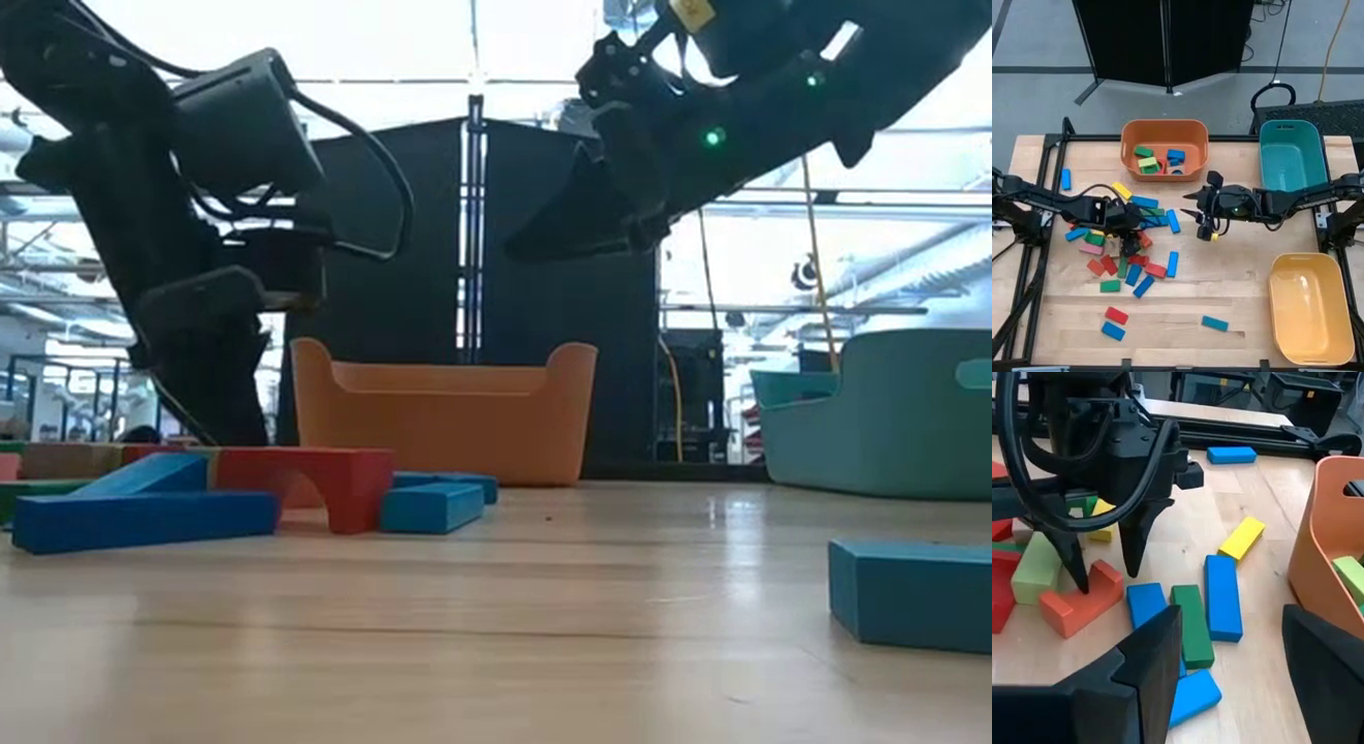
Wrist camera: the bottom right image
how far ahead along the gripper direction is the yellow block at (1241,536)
Approximately 0.251 m.
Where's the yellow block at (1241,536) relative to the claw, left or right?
Right.
